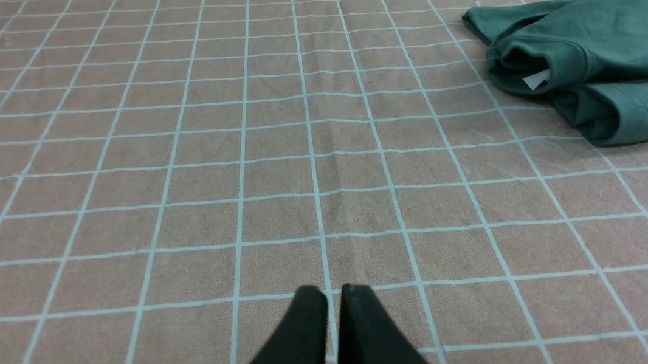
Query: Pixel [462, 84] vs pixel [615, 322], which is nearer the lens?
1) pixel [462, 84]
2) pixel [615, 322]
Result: 2
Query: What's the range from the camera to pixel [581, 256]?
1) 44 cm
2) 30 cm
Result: 2
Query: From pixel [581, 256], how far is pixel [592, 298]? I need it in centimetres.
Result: 3 cm.
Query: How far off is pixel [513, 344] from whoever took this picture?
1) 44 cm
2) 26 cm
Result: 2
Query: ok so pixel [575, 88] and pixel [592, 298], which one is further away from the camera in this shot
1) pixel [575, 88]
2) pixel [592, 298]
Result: 1
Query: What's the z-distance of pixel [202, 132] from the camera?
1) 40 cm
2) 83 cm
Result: 1
